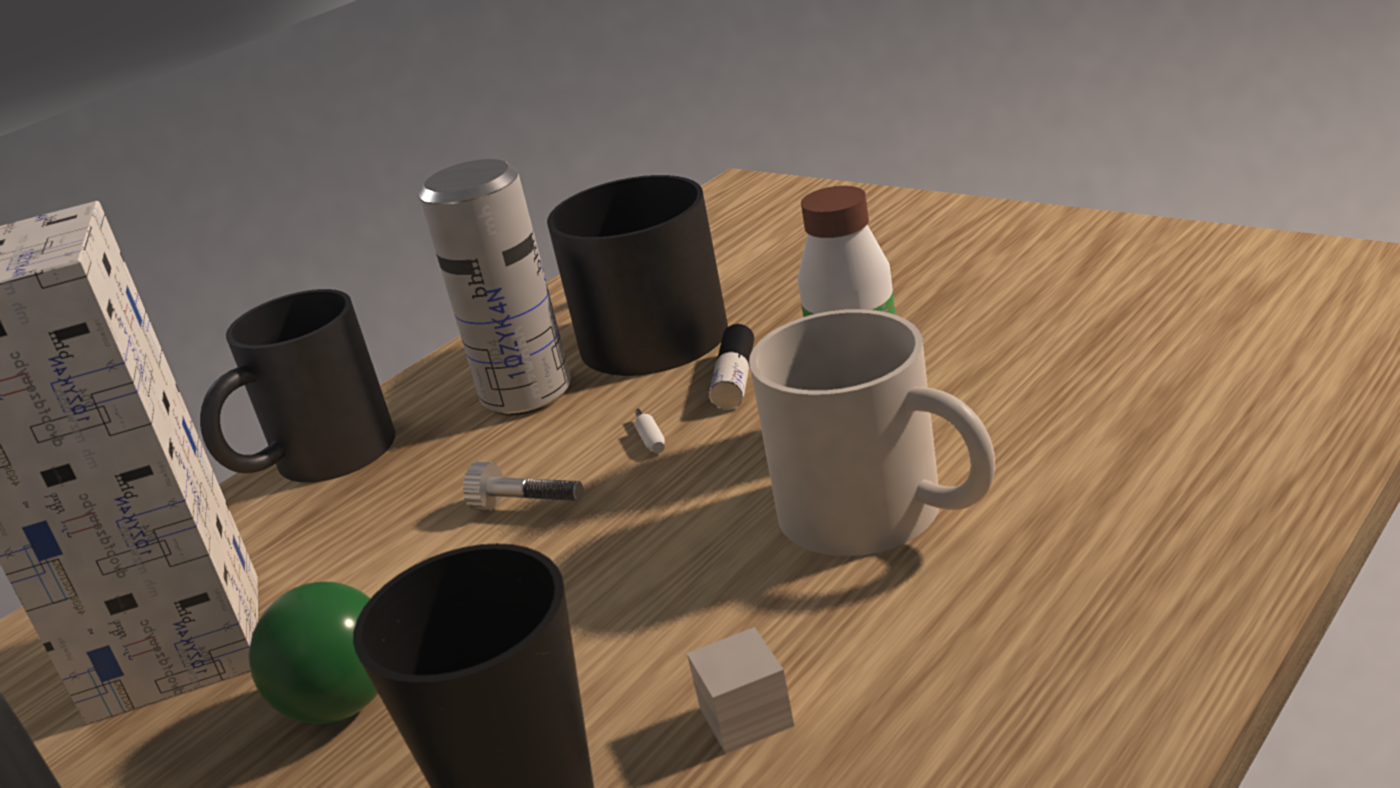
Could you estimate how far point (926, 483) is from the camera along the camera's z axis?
58.2 centimetres

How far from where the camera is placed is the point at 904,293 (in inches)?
31.43

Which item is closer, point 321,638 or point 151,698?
point 321,638

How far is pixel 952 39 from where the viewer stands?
3734mm

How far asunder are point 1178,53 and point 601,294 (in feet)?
9.631

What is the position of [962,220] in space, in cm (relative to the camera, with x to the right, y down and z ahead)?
(17.0, -11.2, 87.4)

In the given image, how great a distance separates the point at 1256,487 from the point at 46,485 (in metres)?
0.497

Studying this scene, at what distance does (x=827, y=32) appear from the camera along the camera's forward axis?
4.019 metres

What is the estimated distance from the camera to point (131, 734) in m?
0.570

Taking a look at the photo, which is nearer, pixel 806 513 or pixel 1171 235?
pixel 806 513

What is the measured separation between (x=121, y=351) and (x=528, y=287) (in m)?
0.244

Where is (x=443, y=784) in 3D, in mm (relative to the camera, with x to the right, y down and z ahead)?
(-84, 127, 441)

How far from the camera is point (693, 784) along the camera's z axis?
48.8 cm

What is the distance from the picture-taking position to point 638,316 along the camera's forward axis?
74.9 centimetres

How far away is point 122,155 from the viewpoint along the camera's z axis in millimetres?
4234

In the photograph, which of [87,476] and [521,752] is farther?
[87,476]

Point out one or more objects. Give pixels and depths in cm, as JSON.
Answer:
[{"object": "mug", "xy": [860, 435], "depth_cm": 55.8}]

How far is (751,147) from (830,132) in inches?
7.60
